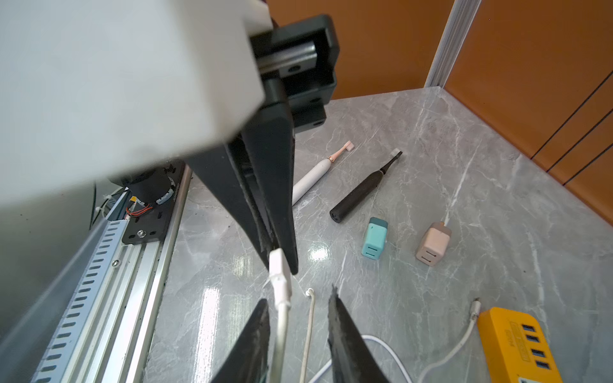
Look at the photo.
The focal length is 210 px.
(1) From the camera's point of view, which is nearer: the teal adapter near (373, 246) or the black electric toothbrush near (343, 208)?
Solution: The teal adapter is in front.
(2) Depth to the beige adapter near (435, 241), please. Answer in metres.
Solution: Somewhere near 0.300 metres.
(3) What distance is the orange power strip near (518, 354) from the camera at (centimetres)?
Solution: Roughly 22.6 centimetres.
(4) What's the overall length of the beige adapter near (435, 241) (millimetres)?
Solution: That's around 61 millimetres.
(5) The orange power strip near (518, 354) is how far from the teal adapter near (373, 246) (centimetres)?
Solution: 17.1 centimetres or so.
